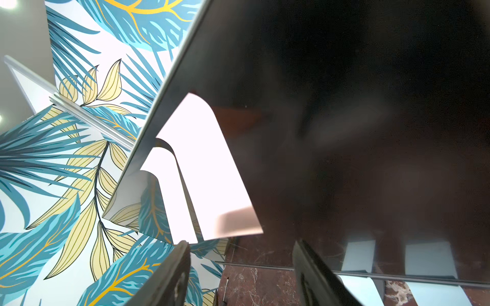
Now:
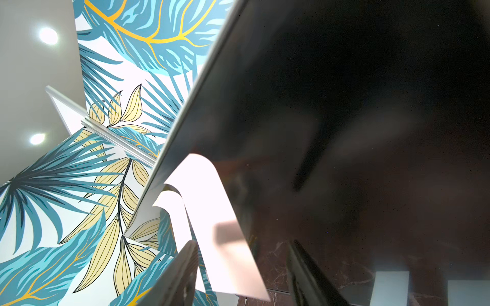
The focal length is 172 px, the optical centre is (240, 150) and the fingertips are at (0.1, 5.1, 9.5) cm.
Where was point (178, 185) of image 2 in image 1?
[172, 140]
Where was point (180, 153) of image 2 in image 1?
[177, 95]
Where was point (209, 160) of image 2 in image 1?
[208, 104]
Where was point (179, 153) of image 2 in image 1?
[176, 96]
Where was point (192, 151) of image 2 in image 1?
[191, 90]
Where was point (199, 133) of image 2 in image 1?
[201, 71]
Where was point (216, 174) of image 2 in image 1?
[215, 121]
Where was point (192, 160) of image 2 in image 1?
[189, 102]
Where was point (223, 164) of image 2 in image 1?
[222, 112]
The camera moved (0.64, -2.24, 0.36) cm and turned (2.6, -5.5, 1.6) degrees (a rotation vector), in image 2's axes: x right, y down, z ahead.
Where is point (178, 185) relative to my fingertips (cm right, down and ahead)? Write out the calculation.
Same point in image 1: (172, 140)
Lens distortion: small
With the camera's turn undone = (172, 140) rotated by (-2.6, 5.5, -1.6) degrees = (190, 150)
Parallax in y = 150 - 185 = -35 px
Pixels from centre = 150 - 150 = 0 px
Depth = (focal length * move down - pixels from centre * move ahead) / parallax = (172 * (-2.24) - 0 * 0.36) / (-35) = (-385.28 - 0) / (-35) = -385.28 / (-35) = 11.0 cm
Right of the camera = (x - centre x) * depth / focal length = (178 - 240) * 11.0 / 172 = -4.0 cm
Down from the camera = (y - centre y) * depth / focal length = (185 - 150) * 11.0 / 172 = 2.2 cm
Offset = (right, down, depth) - fingertips = (-4.0, 2.2, 11.0) - (0.1, 5.1, 9.5) = (-4.1, -2.9, 1.5) cm
Is that point where the fingertips would close? no
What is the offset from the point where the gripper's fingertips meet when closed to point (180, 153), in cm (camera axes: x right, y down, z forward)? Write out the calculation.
Same point in image 1: (177, 95)
Lens distortion: small, but non-square pixels can throw off triangulation
Estimated depth ~ 9.0 cm
Right of the camera = (x - centre x) * depth / focal length = (180 - 240) * 9.0 / 172 = -3.1 cm
Down from the camera = (y - centre y) * depth / focal length = (153 - 150) * 9.0 / 172 = 0.2 cm
Offset = (right, down, depth) - fingertips = (-3.1, 0.2, 9.0) - (0.1, 5.1, 9.5) = (-3.2, -4.9, -0.5) cm
Is that point where the fingertips would close? no
